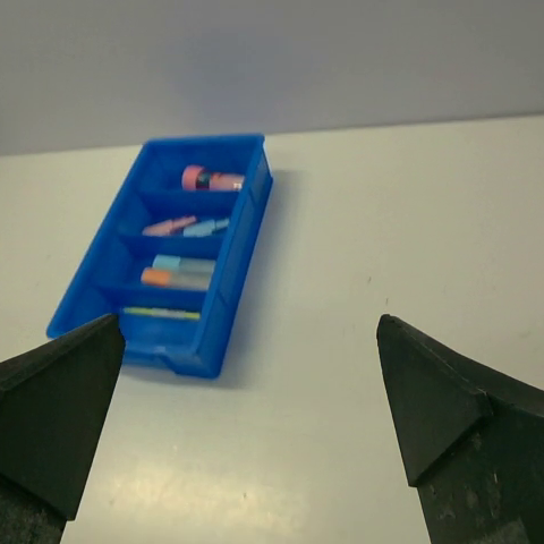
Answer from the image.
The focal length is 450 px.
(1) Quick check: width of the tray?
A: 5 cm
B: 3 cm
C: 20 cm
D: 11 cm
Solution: C: 20 cm
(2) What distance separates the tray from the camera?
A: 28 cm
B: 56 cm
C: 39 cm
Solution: B: 56 cm
